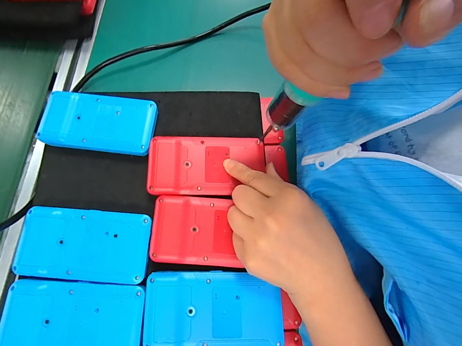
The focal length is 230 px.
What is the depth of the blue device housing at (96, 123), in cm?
25.3
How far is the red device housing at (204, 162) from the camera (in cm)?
23.7
